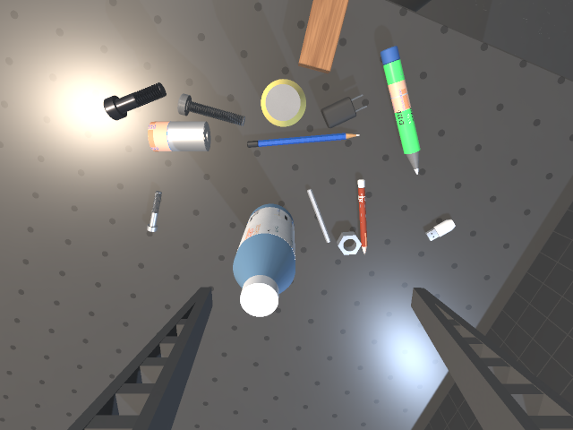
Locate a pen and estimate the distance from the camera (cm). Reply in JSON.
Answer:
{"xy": [363, 214], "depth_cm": 41.4}

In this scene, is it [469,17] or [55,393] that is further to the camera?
[469,17]

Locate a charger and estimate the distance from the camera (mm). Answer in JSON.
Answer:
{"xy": [339, 112], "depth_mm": 361}

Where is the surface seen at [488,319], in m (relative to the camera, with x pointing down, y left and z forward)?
(0.145, -0.280, 0.467)

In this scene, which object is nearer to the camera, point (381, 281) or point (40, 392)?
point (381, 281)

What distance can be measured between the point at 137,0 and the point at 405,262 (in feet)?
1.422

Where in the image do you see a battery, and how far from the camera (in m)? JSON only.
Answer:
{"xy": [179, 136], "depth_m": 0.364}

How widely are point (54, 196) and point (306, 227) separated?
1.042 feet

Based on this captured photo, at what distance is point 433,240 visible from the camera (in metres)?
0.432

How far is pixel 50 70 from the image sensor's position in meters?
0.376

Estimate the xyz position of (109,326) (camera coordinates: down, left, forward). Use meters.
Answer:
(0.158, 0.250, 0.476)

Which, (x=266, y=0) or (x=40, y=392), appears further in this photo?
(x=40, y=392)

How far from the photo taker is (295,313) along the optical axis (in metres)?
0.467

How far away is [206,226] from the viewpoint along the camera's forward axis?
1.409 ft

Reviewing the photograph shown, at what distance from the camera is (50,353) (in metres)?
0.491

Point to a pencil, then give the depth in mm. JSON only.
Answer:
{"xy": [300, 140], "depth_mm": 389}

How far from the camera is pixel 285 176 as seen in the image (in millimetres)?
409

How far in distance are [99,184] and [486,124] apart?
0.466m

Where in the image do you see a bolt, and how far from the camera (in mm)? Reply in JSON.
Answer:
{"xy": [207, 110], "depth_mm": 372}

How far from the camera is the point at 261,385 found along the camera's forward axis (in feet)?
1.657

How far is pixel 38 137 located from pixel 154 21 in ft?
0.635

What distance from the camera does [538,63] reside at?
3.464 ft

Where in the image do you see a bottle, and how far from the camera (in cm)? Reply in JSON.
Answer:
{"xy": [265, 259], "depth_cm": 28.8}
